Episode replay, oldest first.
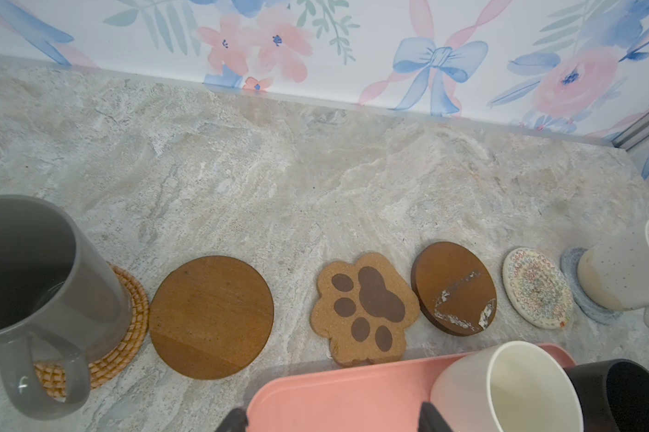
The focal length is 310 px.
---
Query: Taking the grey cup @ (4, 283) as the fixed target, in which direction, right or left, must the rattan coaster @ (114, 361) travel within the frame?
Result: Left.
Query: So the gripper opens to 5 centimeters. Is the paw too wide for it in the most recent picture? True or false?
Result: True.
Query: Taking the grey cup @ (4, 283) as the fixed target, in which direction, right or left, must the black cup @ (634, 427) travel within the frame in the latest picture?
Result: Left.
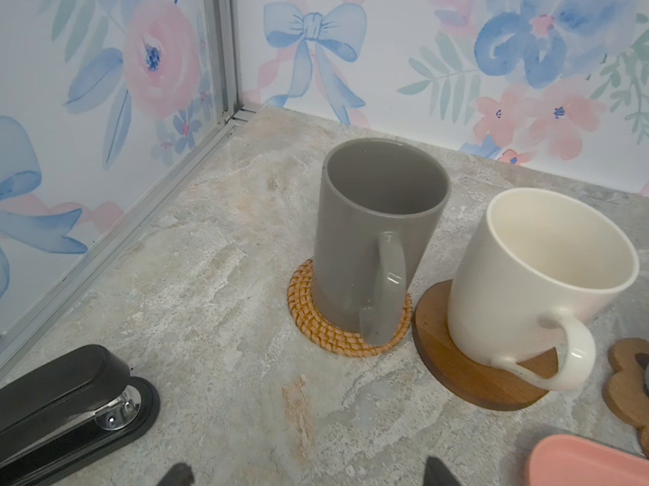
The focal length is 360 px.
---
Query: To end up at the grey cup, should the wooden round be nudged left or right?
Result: Left.
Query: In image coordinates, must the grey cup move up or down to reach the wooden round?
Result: Down.
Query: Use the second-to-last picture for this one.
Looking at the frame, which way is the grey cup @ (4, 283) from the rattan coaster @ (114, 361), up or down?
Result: Up.
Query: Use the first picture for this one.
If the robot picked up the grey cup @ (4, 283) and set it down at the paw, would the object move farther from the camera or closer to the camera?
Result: Farther.
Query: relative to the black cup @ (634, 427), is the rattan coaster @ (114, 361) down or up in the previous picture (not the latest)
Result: Up.
